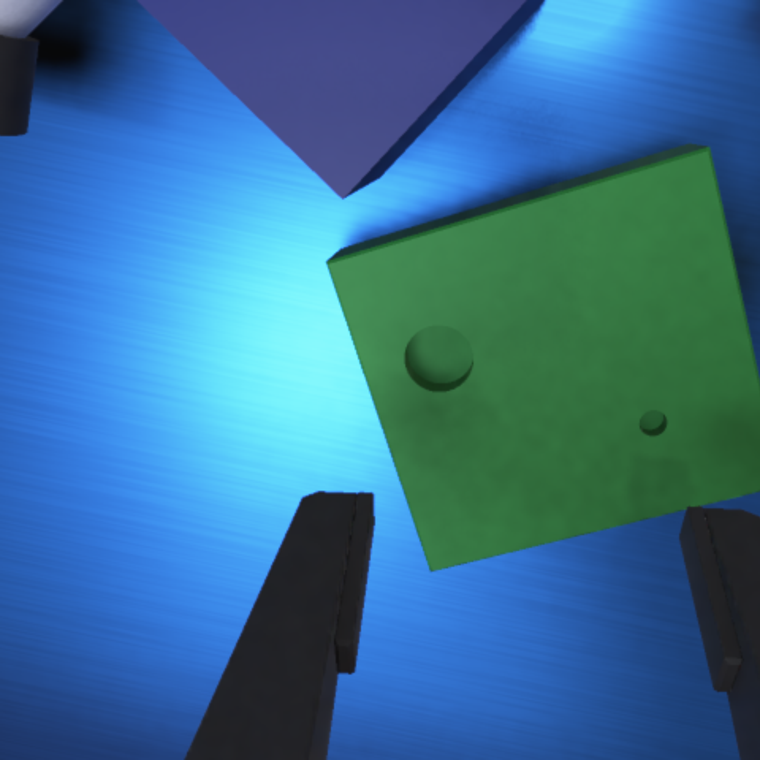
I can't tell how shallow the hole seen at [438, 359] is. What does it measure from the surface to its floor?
0.5 centimeters
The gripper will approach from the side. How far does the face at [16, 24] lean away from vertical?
4 deg
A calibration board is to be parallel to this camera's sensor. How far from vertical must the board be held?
72 deg
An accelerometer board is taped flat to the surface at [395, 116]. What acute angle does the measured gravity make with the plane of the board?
90 deg
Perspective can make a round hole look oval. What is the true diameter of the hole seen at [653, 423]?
0.5 centimeters
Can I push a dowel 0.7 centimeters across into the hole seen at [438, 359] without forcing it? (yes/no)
Yes
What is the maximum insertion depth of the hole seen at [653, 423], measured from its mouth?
0.3 centimeters
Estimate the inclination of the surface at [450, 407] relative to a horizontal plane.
0 deg
